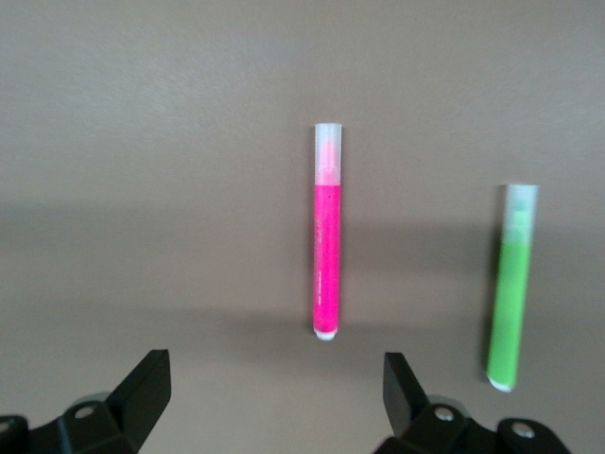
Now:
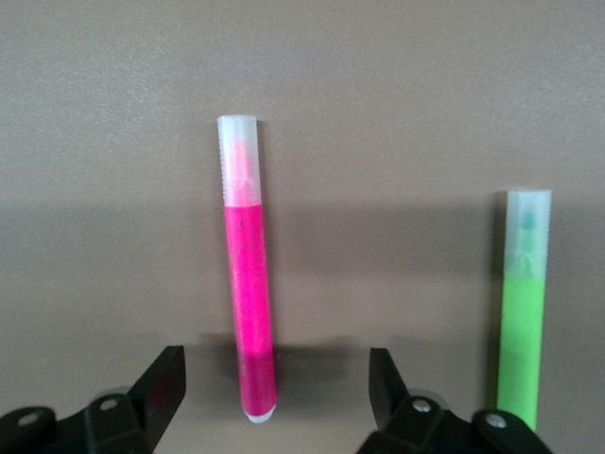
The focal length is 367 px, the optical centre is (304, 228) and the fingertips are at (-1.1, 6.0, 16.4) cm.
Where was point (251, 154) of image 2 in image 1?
[337, 151]
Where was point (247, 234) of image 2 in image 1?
[330, 205]
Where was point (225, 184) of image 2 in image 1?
[317, 172]
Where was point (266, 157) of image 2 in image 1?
[345, 157]
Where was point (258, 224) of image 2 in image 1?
[338, 199]
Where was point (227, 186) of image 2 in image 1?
[319, 172]
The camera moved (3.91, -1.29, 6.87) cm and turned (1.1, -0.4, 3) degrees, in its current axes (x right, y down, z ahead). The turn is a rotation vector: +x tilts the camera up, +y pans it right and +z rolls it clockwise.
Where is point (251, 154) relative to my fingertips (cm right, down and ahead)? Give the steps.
Same point in image 1: (337, 151)
Lens distortion: small
Corrected for the turn = (337, 151) rotated by (-1.1, 0.4, -3) degrees = (336, 157)
Disparity in x = 336 - 251 = 85 px
Pixels from centre = 336 - 304 = 32 px
Depth = (focal length * move right - pixels from centre * move ahead) / disparity = (367 * 3.91 - 32 * 6.87) / 85 = (1434.97 - 219.84) / 85 = 1215.13 / 85 = 14.3 cm
Right of the camera = (x - centre x) * depth / focal length = (251 - 304) * 14.3 / 367 = -2.1 cm
Down from the camera = (y - centre y) * depth / focal length = (154 - 228) * 14.3 / 367 = -2.9 cm
From the fingertips = (right, down, depth) - fingertips = (-2.1, -2.9, 14.3) - (-1.1, 6.0, 16.4) = (-1.0, -8.9, -2.1) cm
Is that point where the fingertips would close? no
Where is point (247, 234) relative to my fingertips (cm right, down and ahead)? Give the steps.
Same point in image 1: (330, 205)
Lens distortion: small
Corrected for the turn = (330, 205) rotated by (-1.1, 0.4, -3) degrees = (331, 211)
Disparity in x = 331 - 247 = 84 px
Pixels from centre = 331 - 304 = 27 px
Depth = (focal length * move right - pixels from centre * move ahead) / disparity = (367 * 3.91 - 27 * 6.87) / 84 = (1434.97 - 185.49) / 84 = 1249.48 / 84 = 14.9 cm
Right of the camera = (x - centre x) * depth / focal length = (247 - 304) * 14.9 / 367 = -2.3 cm
Down from the camera = (y - centre y) * depth / focal length = (234 - 228) * 14.9 / 367 = 0.2 cm
From the fingertips = (right, down, depth) - fingertips = (-2.3, 0.2, 14.9) - (-1.1, 6.0, 16.4) = (-1.2, -5.8, -1.5) cm
Is that point where the fingertips would close? no
